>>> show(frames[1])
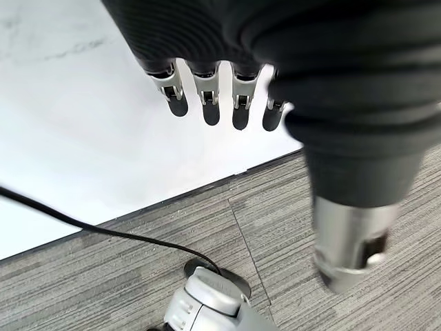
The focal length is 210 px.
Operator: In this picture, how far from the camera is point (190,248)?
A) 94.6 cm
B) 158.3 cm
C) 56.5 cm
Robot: C
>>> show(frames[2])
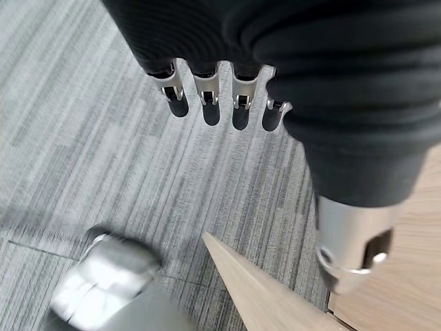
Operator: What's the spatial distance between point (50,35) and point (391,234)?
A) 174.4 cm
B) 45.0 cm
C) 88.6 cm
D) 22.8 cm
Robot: C
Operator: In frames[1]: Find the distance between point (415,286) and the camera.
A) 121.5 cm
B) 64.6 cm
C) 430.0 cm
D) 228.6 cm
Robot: B
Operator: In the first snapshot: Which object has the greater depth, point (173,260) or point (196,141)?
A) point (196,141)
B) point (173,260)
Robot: B
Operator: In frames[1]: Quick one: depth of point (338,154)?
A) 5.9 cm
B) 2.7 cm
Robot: A
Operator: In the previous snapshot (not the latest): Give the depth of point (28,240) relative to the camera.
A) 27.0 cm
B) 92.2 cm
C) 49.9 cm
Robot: C
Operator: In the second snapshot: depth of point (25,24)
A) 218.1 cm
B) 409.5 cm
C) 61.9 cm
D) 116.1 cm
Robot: C
